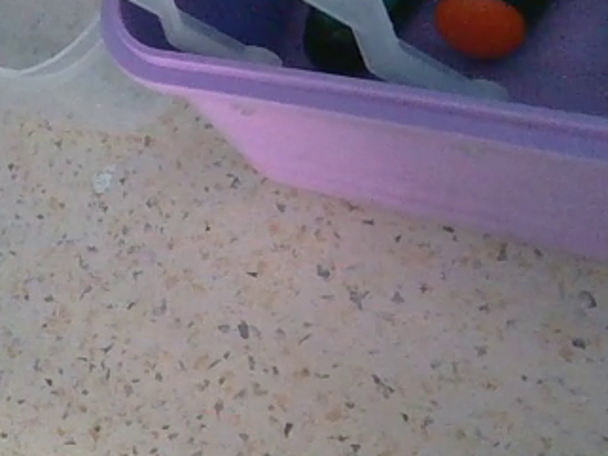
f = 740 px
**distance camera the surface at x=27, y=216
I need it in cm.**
23.8

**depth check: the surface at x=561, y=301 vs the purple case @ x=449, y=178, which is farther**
surface at x=561, y=301

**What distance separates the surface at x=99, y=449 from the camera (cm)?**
19.9

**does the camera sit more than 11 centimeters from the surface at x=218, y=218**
Yes

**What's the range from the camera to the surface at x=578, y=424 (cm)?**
16.9

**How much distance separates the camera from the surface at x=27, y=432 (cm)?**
20.8

